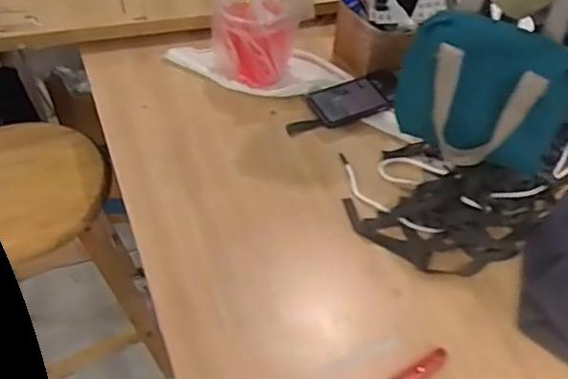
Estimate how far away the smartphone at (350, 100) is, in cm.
96.5
